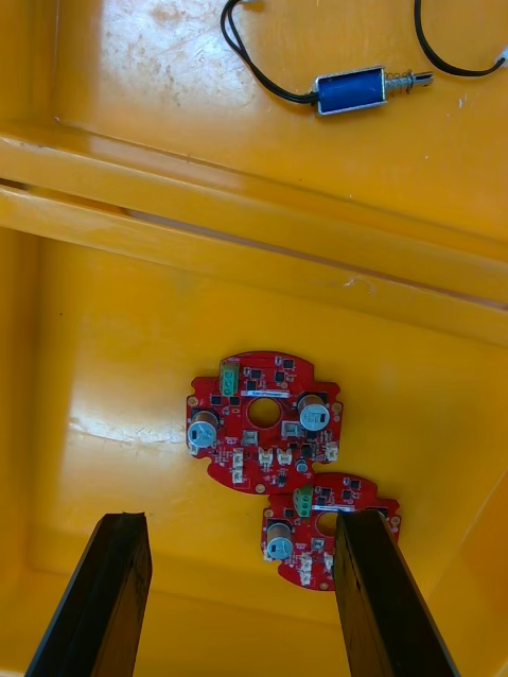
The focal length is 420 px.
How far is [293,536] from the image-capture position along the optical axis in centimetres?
28.0

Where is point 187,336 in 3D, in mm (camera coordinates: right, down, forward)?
(-38, -1, 237)

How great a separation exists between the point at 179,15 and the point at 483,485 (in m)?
0.313

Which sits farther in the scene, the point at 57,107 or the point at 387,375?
the point at 387,375

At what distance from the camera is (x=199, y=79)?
0.187m

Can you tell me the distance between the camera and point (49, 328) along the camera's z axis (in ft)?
0.775

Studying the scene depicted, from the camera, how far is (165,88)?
0.188 metres

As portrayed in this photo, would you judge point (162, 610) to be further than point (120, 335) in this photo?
Yes

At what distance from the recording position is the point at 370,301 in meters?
0.159

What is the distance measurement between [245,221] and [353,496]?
0.202 meters

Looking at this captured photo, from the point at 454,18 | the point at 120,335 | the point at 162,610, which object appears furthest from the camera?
the point at 162,610

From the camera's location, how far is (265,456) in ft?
0.818

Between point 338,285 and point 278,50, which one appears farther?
point 278,50

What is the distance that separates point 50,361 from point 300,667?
281 millimetres

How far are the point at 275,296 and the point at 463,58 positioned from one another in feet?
0.452

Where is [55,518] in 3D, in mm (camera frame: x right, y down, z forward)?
(-141, 128, 293)

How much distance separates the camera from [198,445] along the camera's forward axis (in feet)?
0.762

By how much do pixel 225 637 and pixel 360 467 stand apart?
0.170 meters

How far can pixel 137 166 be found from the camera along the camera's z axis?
5.90 inches

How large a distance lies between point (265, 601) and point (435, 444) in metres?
0.180

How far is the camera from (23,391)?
0.804 ft

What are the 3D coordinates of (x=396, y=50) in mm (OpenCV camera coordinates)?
(63, -128, 182)

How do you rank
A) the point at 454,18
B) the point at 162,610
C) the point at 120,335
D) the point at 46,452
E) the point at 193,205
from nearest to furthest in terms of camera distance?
1. the point at 193,205
2. the point at 454,18
3. the point at 120,335
4. the point at 46,452
5. the point at 162,610
